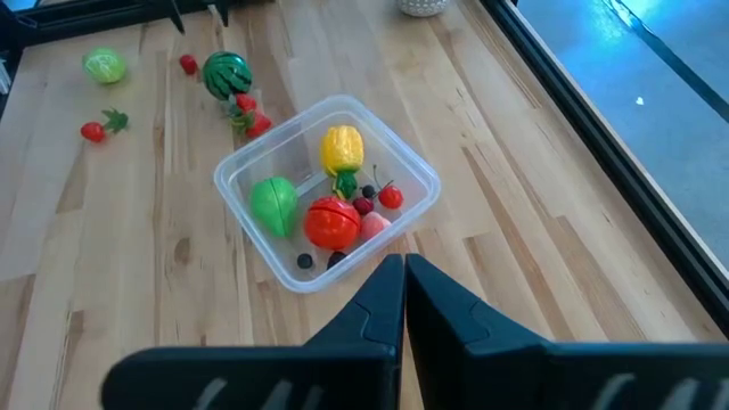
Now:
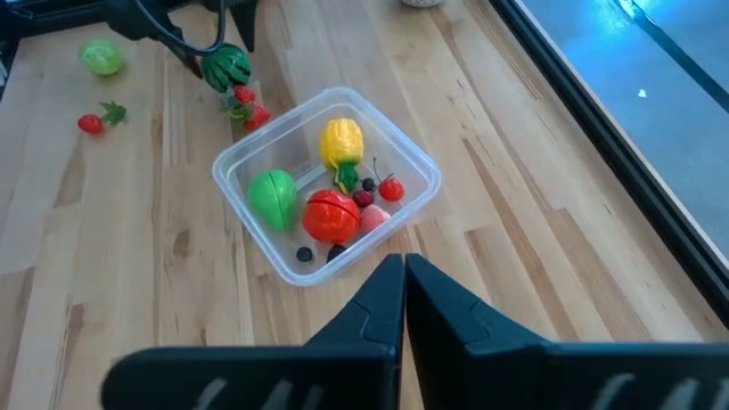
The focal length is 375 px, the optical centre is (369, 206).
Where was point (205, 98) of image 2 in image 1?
[207, 106]
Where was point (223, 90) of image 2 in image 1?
[225, 98]
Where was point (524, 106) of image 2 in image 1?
[523, 114]
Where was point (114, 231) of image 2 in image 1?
[115, 238]
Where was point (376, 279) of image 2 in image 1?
on the gripper
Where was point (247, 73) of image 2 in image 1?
[248, 82]
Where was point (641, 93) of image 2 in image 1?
[639, 101]
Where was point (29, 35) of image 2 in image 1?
[33, 44]
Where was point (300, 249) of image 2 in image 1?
[300, 256]
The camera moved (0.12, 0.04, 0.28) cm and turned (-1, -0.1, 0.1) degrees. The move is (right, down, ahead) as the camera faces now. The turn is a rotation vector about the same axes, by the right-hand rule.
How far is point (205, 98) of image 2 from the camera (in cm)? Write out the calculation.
In image 1: (207, 106)
Lens distortion: small
Without the rotation = (207, 106) rotated by (1, 0.1, -0.1) degrees = (207, 99)
Parallax in x = 207 − 205 = 2 px, too small to triangulate
Estimated depth ≈ 48.7 cm
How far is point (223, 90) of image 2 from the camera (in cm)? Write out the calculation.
In image 1: (225, 98)
Lens distortion: small
Without the rotation = (225, 98) rotated by (1, 0.1, -0.1) degrees = (225, 91)
Parallax in x = 225 − 223 = 2 px, too small to triangulate
Estimated depth ≈ 46.2 cm
